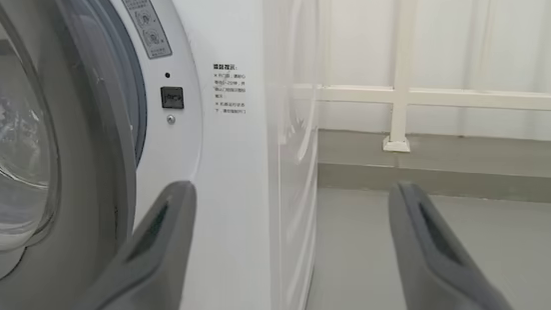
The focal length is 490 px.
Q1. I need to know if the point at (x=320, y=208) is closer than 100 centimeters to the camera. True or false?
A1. false

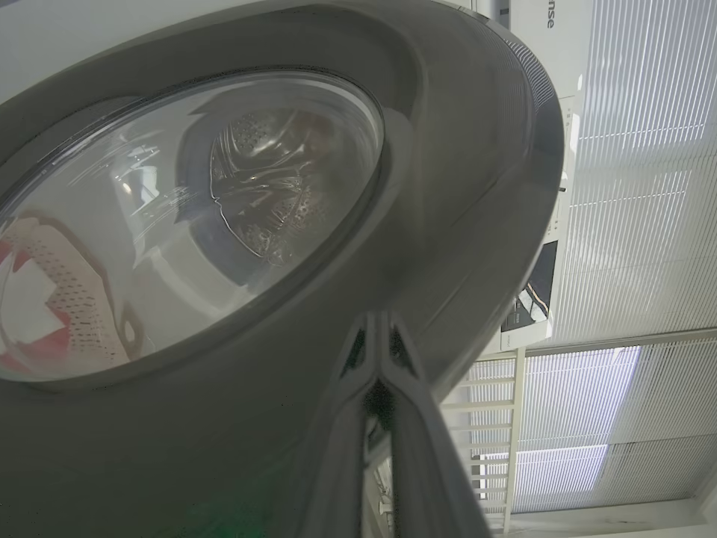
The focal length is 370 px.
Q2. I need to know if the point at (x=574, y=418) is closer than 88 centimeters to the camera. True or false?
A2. false

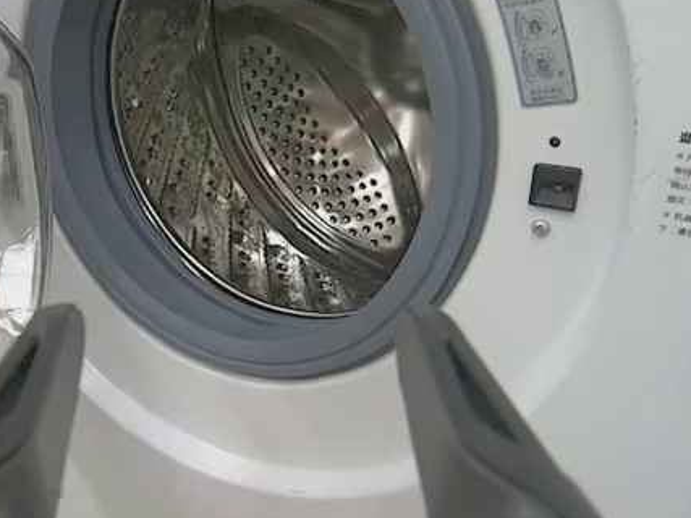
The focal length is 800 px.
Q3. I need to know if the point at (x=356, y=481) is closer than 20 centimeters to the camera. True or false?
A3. false

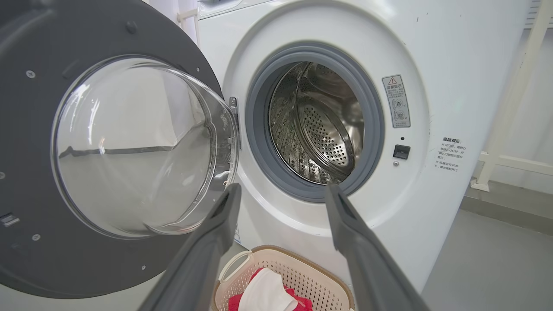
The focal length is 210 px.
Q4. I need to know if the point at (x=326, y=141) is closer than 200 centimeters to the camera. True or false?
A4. true

